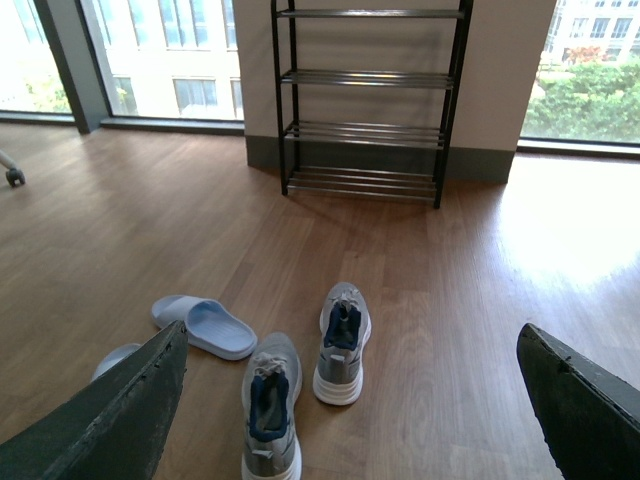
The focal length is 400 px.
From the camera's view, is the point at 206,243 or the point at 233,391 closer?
the point at 233,391

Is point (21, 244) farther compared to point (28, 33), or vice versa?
point (28, 33)

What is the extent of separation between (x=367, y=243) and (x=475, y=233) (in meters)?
0.316

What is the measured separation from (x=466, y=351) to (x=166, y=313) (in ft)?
1.920

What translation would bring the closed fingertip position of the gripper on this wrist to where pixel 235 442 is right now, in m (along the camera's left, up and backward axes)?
(0.139, -0.284, -0.513)

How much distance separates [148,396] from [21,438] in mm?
21

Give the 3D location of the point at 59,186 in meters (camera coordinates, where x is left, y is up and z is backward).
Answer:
(0.900, 0.201, -1.363)

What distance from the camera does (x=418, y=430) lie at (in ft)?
2.051

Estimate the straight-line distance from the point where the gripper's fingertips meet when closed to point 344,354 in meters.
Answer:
0.545

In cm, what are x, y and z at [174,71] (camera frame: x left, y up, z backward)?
(71.7, 85.2, -194.6)

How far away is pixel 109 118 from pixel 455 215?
174.1 centimetres

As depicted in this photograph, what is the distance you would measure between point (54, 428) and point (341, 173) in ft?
4.737

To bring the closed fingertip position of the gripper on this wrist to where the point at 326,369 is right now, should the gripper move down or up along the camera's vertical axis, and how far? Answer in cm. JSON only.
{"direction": "down", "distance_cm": 17.9}

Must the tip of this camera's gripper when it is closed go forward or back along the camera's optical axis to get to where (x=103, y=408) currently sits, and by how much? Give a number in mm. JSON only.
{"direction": "back", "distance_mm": 32}

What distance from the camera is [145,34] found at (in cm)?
186.7

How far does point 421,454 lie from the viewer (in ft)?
1.945

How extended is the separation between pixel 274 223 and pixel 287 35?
0.614 metres

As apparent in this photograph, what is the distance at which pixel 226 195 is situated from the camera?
131.1cm

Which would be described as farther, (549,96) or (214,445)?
(549,96)

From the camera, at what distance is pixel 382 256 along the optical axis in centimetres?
101.2

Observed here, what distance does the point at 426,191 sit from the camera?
136.1cm

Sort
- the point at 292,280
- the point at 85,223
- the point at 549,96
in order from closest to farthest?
the point at 292,280 < the point at 85,223 < the point at 549,96

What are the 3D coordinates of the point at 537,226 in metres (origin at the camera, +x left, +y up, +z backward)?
(-0.634, 0.053, -1.155)

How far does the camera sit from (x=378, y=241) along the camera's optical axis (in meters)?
1.074

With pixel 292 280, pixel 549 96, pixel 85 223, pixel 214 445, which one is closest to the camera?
pixel 214 445

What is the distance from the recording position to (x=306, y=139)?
1.404 m

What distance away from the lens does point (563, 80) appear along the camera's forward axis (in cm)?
165.6
